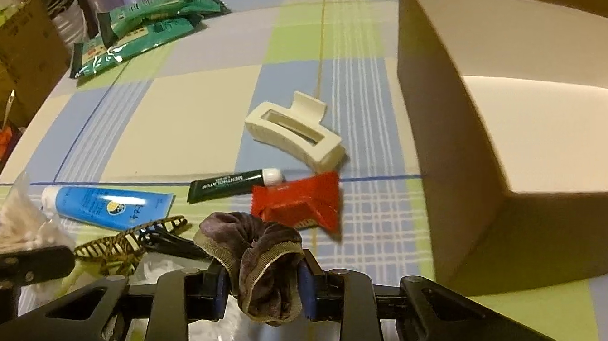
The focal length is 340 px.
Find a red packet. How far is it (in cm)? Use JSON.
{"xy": [301, 202], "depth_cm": 23.3}
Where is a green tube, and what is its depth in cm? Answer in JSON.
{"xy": [235, 182], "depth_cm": 28.1}
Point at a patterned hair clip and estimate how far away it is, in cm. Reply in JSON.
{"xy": [128, 243], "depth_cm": 24.0}
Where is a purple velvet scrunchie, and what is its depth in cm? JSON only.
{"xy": [264, 261], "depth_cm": 11.6}
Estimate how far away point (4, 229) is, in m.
0.172
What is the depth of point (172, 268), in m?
0.219
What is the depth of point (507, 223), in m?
0.116
